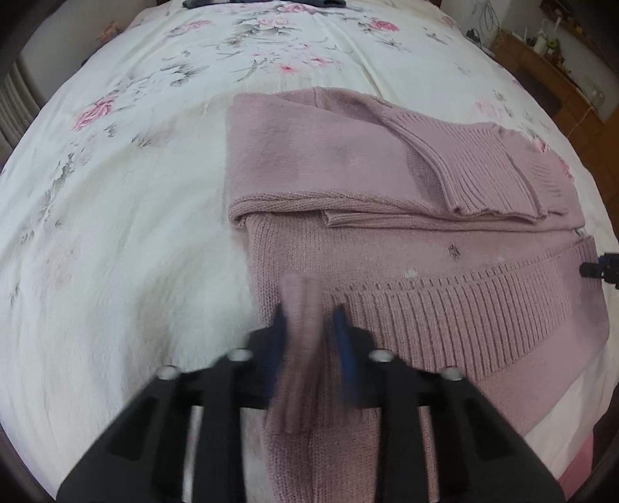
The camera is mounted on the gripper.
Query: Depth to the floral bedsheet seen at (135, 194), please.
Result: 15.4 cm.
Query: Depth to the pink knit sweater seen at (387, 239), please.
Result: 16.2 cm.
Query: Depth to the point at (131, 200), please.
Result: 15.1 cm.
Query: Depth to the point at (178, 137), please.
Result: 18.2 cm.
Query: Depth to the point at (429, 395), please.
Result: 6.2 cm.
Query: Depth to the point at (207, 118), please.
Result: 19.5 cm.
